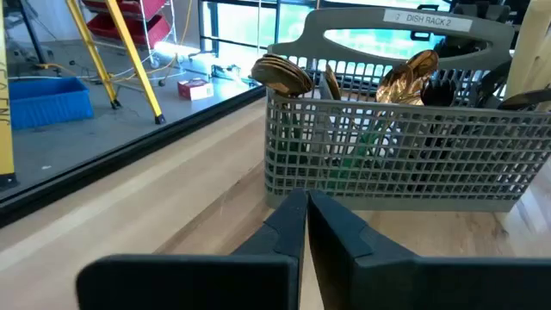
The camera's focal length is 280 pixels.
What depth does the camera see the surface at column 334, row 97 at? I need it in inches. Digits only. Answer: 12.5
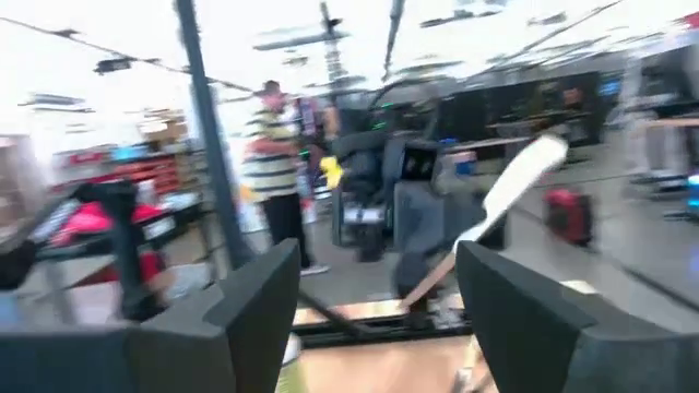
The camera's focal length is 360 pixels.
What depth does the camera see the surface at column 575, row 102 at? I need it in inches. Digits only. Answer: 191.7
